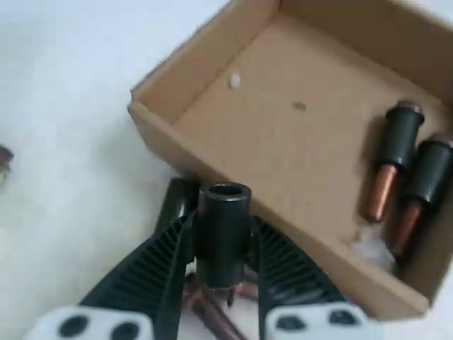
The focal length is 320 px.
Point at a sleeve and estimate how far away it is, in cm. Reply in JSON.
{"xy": [224, 213], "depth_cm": 11.2}
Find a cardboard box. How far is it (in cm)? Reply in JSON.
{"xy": [206, 57], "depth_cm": 19.6}
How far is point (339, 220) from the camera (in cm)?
17.8
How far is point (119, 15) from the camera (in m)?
0.255
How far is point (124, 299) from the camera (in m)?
0.083
